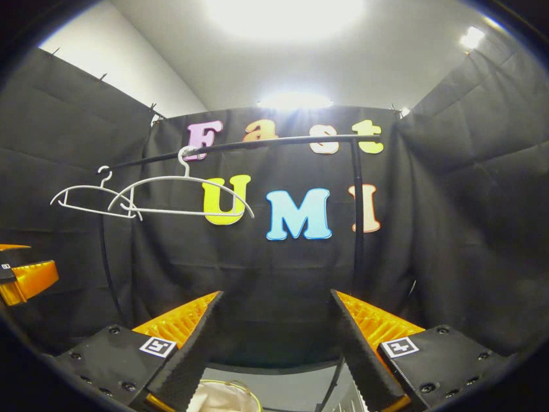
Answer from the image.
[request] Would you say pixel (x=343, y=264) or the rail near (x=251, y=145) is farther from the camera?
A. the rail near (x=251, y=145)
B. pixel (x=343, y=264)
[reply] B.
